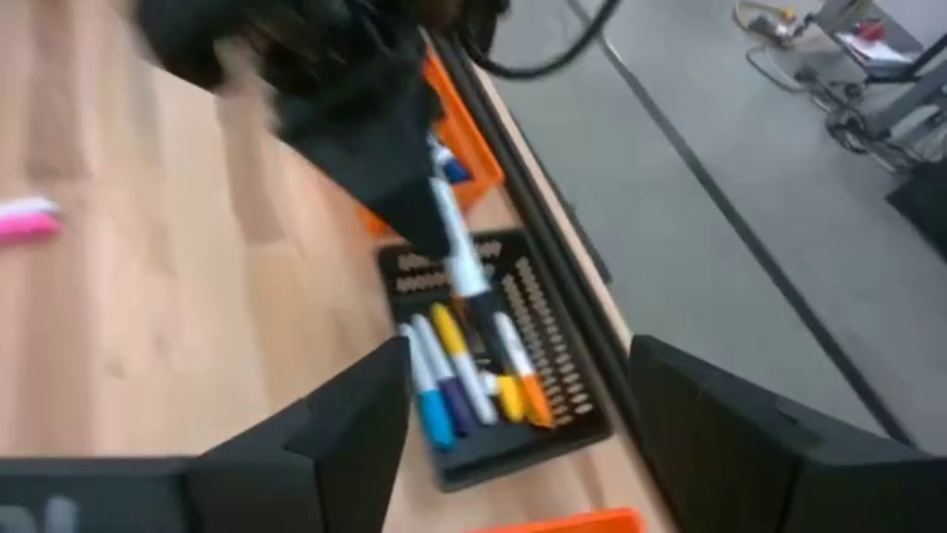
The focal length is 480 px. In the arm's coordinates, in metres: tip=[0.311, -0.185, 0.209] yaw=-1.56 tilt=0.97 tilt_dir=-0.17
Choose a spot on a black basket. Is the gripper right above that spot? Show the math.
Black basket: pixel (505, 446)
Spot straight below the gripper: (397, 496)
Offset right in the image ≈ 0.067 m
Offset up in the image ≈ 0.033 m
Image right, in the arm's axes = (cos(yaw), sin(yaw)) = (cos(-1.56), sin(-1.56)) = (0.011, -1.000)
Image up, in the arm's axes = (-sin(yaw), cos(yaw)) = (1.000, 0.011)
Move = offset right * image right + offset up * image up = 0.067 * (0.011, -1.000) + 0.033 * (1.000, 0.011) = (0.034, -0.067) m
Target = tip + move = (0.311, -0.185) + (0.034, -0.067) = (0.345, -0.252) m
Length of the move = sqrt(0.034^2 + (-0.067)^2) = 0.075 m
Lined up (within 0.02 m)? 0.075 >= 0.02, so no
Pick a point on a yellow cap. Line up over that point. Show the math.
Yellow cap: pixel (449, 330)
Spot straight below the gripper: (397, 496)
Offset right in the image ≈ 0.025 m
Offset up in the image ≈ 0.107 m
Image right, in the arm's axes = (cos(yaw), sin(yaw)) = (cos(-1.56), sin(-1.56)) = (0.011, -1.000)
Image up, in the arm's axes = (-sin(yaw), cos(yaw)) = (1.000, 0.011)
Move = offset right * image right + offset up * image up = 0.025 * (0.011, -1.000) + 0.107 * (1.000, 0.011) = (0.107, -0.024) m
Target = tip + move = (0.311, -0.185) + (0.107, -0.024) = (0.418, -0.209) m
Length of the move = sqrt(0.107^2 + (-0.024)^2) = 0.110 m
Lined up already (within 0.02 m)? 0.110 >= 0.02, so no
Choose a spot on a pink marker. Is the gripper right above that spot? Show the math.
Pink marker: pixel (27, 227)
Spot straight below the gripper: (397, 496)
Offset right in the image ≈ -0.258 m
Offset up in the image ≈ 0.152 m
Image right, in the arm's axes = (cos(yaw), sin(yaw)) = (cos(-1.56), sin(-1.56)) = (0.011, -1.000)
Image up, in the arm's axes = (-sin(yaw), cos(yaw)) = (1.000, 0.011)
Move = offset right * image right + offset up * image up = -0.258 * (0.011, -1.000) + 0.152 * (1.000, 0.011) = (0.149, 0.260) m
Target = tip + move = (0.311, -0.185) + (0.149, 0.260) = (0.460, 0.075) m
Length of the move = sqrt(0.149^2 + 0.260^2) = 0.300 m
Lined up (within 0.02 m)? 0.300 >= 0.02, so no
